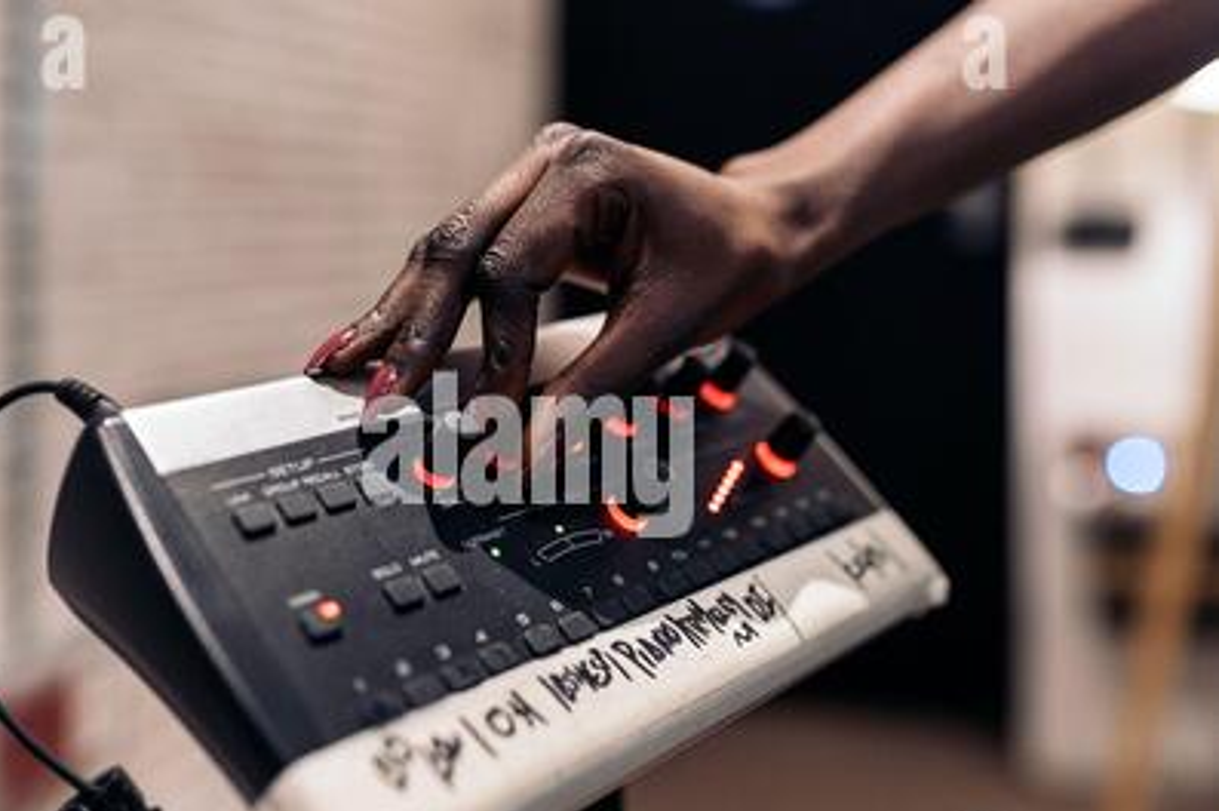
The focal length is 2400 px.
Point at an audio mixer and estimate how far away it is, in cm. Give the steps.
Position in the image: (462, 615)
Edge pixels: (93, 628), (947, 585)
Size in the image = √((947 - 93)² + (628 - 585)²) = 855 px
Real size ≈ 24.0 cm
Distance = focal length · real size / size in the image = 2400 · 24.0 / 855 = 67.4 cm
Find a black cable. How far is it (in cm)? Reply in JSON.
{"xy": [112, 784], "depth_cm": 72.3}
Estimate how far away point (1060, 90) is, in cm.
85.6
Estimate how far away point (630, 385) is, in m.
0.782
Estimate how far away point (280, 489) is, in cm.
68.0
